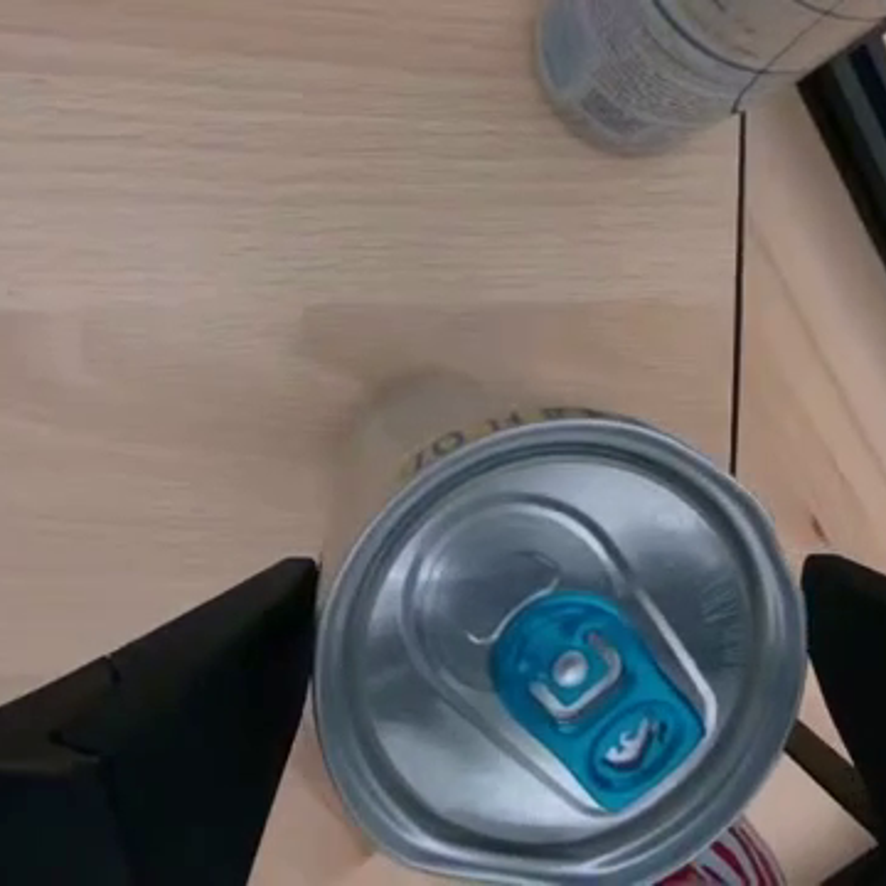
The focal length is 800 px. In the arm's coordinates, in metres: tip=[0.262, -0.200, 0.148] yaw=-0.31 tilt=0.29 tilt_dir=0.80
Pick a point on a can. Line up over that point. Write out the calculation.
Can: at (562, 648)
Where the gripper would land: (569, 583)
Error right in the image ≈ -0.006 m
Error up in the image ≈ -0.002 m
Image right, in the arm's axes = (cos(yaw), sin(yaw)) = (cos(-0.31), sin(-0.31)) = (0.952, -0.305)
Image up, in the arm's axes = (-sin(yaw), cos(yaw)) = (0.305, 0.952)
Move = error right * image right + error up * image up = -0.006 * (0.952, -0.305) + (-0.002) * (0.305, 0.952) = (-0.006, 0.000) m
Target = tip + move = (0.262, -0.200) + (-0.006, 0.000) = (0.256, -0.200) m
Length of the move = sqrt((-0.006)^2 + 0.000^2) = 0.006 m
Already lined up (within 0.02 m)? 0.006 < 0.02, so yes
